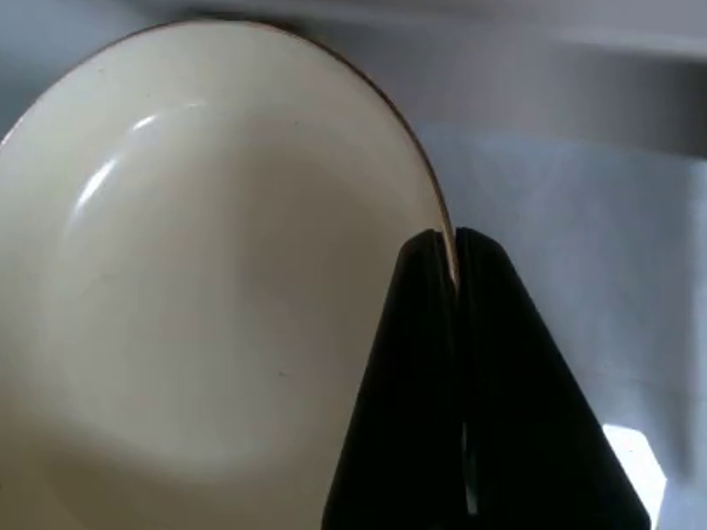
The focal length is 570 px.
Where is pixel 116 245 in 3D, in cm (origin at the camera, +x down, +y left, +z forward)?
(-0.6, 6.9, 17.5)

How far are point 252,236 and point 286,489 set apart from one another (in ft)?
0.229

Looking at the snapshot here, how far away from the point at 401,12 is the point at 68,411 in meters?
0.211

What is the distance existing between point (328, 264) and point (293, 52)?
55 mm

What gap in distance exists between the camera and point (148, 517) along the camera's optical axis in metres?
0.157

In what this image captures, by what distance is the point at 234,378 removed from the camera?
0.163 metres

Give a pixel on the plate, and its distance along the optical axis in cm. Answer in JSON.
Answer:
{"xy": [186, 281], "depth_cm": 17.1}

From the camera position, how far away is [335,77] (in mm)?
142

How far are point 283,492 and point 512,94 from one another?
0.445 meters

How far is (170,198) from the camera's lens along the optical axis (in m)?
0.173

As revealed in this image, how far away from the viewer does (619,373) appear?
2.031ft

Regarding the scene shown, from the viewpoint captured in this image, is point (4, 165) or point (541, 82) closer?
point (4, 165)

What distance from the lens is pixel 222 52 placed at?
0.155 meters

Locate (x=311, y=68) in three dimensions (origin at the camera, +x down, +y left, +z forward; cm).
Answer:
(-5.0, 1.1, 14.6)

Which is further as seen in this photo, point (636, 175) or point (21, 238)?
point (636, 175)

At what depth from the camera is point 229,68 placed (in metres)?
0.158

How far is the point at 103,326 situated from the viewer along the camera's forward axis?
0.173 meters
